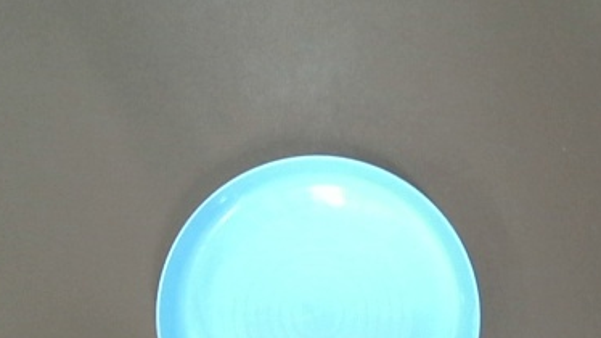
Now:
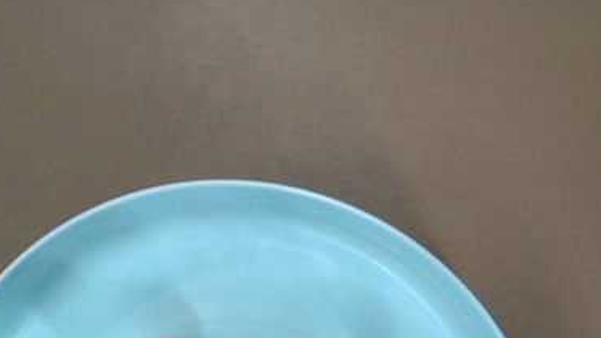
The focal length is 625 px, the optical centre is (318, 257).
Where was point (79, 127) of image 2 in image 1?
[245, 122]
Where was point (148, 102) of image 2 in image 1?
[284, 111]
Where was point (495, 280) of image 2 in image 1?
[459, 217]
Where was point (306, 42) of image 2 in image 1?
[369, 86]
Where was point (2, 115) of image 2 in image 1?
[203, 111]
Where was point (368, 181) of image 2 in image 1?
[397, 161]
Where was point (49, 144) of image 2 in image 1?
[228, 129]
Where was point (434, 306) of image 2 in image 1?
[427, 227]
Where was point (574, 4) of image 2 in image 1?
[510, 76]
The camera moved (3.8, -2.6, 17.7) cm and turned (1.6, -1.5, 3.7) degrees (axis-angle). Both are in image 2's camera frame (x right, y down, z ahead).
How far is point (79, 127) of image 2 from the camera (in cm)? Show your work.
Match in image 1: (245, 122)
Lens distortion: small
Without the rotation = (245, 122) rotated by (-1.6, 1.5, -3.7) degrees = (254, 145)
Shift in x = 254 - 79 = 175 px
Pixels from centre = 254 - 318 = -64 px
Depth = (focal length · move right - pixels from centre · move ahead) / shift = (625 · 3.8 - (-64) · 17.7) / 175 = (2375 - (-1132.8)) / 175 = 3507.8 / 175 = 20.0 cm
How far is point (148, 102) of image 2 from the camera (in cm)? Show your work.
Match in image 1: (284, 111)
Lens distortion: small
Without the rotation = (284, 111) rotated by (-1.6, 1.5, -3.7) degrees = (292, 131)
Shift in x = 292 - 148 = 144 px
Pixels from centre = 292 - 318 = -26 px
Depth = (focal length · move right - pixels from centre · move ahead) / shift = (625 · 3.8 - (-26) · 17.7) / 144 = (2375 - (-460.2)) / 144 = 2835.2 / 144 = 19.7 cm
